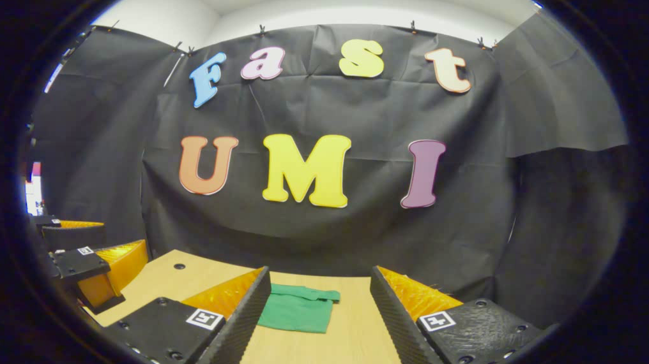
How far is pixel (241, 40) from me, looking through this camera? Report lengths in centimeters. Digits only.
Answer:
82.4
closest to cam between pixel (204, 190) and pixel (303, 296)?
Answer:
pixel (303, 296)
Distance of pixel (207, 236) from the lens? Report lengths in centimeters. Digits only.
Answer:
85.2
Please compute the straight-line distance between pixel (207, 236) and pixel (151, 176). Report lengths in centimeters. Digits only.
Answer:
50.9
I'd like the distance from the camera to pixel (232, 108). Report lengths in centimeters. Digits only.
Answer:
82.4
